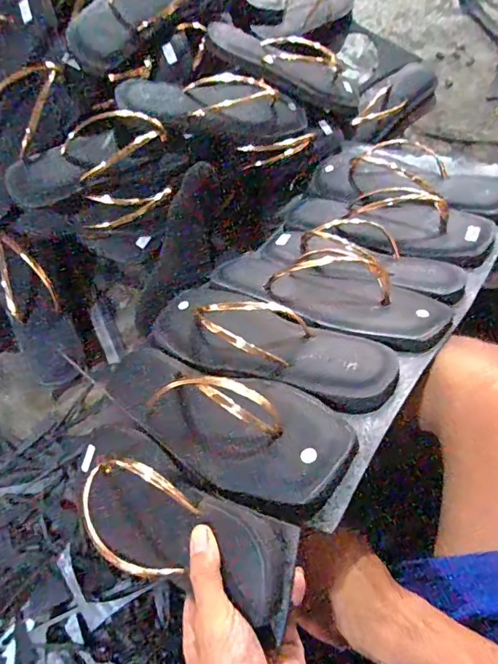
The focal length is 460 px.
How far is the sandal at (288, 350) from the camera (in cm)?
43.2
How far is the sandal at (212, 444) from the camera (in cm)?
41.0
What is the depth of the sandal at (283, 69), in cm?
68.6
